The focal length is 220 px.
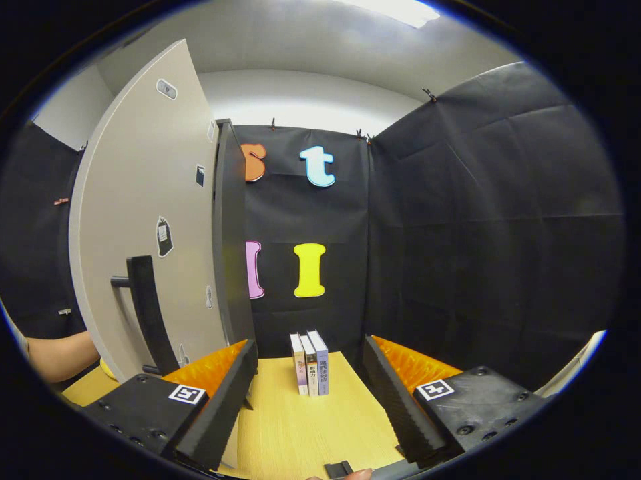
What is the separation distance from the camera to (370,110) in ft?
4.093

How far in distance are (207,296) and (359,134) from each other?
129.0 cm

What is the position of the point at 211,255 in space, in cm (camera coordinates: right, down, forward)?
(-21.9, 3.5, 39.0)

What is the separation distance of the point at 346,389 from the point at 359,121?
1.640m

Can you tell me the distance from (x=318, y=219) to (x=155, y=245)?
906 mm

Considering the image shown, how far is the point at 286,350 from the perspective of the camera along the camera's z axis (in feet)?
3.278

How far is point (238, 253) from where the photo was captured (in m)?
0.588

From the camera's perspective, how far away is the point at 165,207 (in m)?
0.209

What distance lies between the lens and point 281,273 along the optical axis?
1008 millimetres

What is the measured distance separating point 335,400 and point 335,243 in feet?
2.663

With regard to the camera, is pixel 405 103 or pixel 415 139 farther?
pixel 405 103

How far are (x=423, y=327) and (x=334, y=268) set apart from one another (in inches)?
21.54

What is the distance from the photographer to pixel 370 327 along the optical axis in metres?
1.031

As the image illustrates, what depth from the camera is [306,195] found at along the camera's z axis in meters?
1.051

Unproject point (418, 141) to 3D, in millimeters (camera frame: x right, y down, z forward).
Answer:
(427, -480, 762)

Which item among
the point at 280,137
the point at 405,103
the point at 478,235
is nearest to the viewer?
the point at 478,235

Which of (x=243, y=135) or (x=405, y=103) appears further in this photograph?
(x=405, y=103)

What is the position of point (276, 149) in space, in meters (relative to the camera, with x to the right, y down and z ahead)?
(-0.226, -0.546, 1.015)

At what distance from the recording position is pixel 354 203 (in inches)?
44.07

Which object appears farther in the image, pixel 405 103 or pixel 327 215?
pixel 405 103

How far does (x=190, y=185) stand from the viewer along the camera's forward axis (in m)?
0.286

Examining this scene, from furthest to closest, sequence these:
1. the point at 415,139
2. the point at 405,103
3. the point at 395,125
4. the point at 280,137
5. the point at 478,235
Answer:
the point at 405,103, the point at 280,137, the point at 395,125, the point at 415,139, the point at 478,235

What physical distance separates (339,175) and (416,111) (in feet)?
1.875
